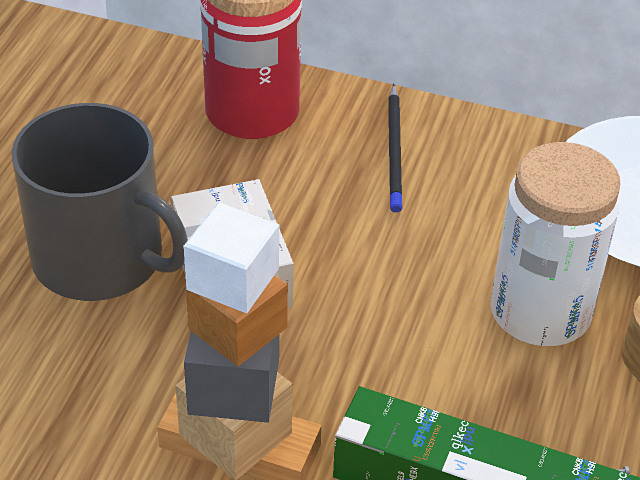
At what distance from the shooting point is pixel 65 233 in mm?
897

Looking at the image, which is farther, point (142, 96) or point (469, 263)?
point (142, 96)

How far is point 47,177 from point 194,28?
2.024 feet

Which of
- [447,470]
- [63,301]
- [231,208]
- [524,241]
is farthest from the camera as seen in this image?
[63,301]

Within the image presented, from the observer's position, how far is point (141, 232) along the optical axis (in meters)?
0.922

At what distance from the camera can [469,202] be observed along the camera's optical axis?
101.7 centimetres

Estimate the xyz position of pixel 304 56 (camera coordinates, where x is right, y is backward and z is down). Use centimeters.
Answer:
(-1.7, -152.1, -20.0)

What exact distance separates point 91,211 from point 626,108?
0.724 metres

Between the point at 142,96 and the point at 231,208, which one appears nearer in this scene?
the point at 231,208

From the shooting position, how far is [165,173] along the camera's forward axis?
103.1 cm

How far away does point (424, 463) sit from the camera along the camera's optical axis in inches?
31.58

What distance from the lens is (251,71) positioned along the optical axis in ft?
3.298

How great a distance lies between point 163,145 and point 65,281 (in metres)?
0.165

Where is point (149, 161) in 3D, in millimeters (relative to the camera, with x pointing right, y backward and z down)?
(-109, -897, -50)

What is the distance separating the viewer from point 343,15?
1.465 meters

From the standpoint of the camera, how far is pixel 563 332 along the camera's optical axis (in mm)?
908

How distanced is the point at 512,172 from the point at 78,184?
1.046 ft
